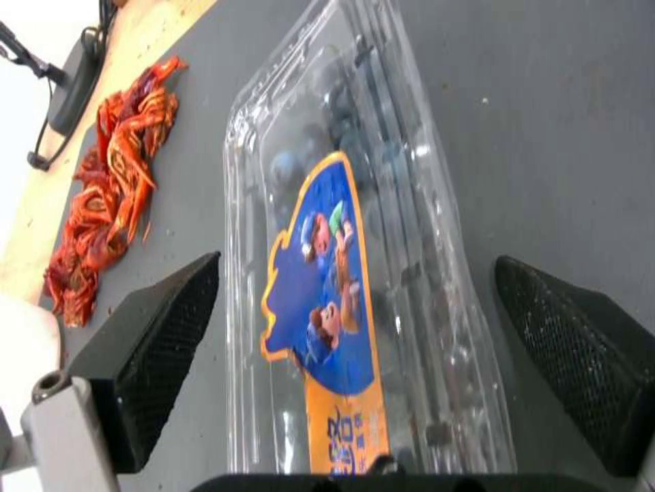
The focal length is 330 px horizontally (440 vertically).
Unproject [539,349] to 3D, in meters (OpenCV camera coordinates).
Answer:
(0.062, 0.022, 0.096)

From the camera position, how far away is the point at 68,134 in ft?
1.821

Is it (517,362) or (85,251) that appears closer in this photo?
(517,362)

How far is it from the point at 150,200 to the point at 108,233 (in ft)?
0.134

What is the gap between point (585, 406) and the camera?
0.080 m

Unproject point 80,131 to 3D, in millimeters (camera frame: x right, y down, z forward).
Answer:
(-406, -143, 535)

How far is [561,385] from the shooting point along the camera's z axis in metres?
0.087

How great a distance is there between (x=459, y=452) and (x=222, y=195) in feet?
0.642

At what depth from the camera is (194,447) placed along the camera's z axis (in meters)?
0.196

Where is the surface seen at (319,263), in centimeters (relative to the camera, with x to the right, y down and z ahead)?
(-0.4, 0.5, 13.5)

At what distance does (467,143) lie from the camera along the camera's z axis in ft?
0.462

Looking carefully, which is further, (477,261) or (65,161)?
(65,161)

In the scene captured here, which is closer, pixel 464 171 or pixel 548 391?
pixel 548 391

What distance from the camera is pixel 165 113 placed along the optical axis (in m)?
0.312

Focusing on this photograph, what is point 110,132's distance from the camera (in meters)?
0.345

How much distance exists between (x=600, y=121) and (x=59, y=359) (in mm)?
453

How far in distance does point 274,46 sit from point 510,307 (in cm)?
21.5

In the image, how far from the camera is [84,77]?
537mm

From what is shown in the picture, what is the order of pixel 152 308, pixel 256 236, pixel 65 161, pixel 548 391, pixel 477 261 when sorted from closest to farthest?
pixel 152 308 → pixel 548 391 → pixel 477 261 → pixel 256 236 → pixel 65 161

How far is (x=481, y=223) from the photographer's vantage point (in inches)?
5.10

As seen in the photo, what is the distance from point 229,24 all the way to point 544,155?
28.1 cm

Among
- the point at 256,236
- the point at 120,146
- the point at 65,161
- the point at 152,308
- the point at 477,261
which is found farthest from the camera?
the point at 65,161
